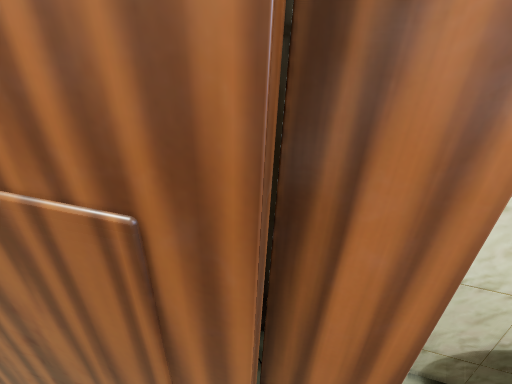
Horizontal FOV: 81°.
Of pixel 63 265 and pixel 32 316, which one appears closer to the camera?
pixel 63 265

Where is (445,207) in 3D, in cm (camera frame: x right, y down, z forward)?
(12.3, 1.0, 19.4)

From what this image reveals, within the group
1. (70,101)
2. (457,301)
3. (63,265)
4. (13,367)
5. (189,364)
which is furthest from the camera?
(457,301)

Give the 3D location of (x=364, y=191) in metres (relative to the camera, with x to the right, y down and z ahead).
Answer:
(0.074, 0.000, 0.204)

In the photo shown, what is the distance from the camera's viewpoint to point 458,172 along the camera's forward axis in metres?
0.181

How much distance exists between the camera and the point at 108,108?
0.570ft

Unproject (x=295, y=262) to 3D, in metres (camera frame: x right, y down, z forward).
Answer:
(0.034, 0.060, 0.254)

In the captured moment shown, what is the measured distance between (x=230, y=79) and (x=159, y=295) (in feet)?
0.638

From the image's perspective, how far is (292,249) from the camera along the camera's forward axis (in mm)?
248

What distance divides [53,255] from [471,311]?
978 mm

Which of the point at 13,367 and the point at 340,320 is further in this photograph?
the point at 13,367

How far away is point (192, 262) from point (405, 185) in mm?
159

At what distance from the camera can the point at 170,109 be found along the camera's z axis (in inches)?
6.48

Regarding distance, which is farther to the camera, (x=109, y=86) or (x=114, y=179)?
(x=114, y=179)

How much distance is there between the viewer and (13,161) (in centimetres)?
21.6

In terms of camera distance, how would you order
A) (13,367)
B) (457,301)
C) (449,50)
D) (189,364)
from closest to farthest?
(449,50)
(189,364)
(13,367)
(457,301)

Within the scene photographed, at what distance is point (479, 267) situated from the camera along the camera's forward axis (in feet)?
2.422

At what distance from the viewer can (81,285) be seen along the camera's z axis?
270mm

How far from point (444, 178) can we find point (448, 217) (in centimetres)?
3.0

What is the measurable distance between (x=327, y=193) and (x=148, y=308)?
0.184 metres

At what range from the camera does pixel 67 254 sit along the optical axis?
0.250 meters

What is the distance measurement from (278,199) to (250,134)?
0.078 metres

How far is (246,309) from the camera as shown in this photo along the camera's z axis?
23.8cm
